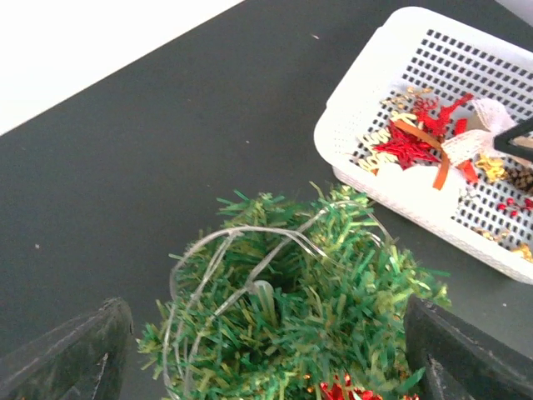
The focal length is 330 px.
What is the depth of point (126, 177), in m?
0.449
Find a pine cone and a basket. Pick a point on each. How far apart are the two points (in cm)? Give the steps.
Pine cone: pixel (520, 177), depth: about 43.2 cm
Basket: pixel (439, 53), depth: about 44.1 cm
Offset across the image: about 19.8 cm
Depth offset = 44.1 - 43.2 = 0.9 cm
Total distance = sqrt(offset across the image^2 + depth offset^2) = sqrt(19.8^2 + 0.9^2) = 19.8 cm
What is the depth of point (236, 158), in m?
0.460
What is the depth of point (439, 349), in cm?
7.3
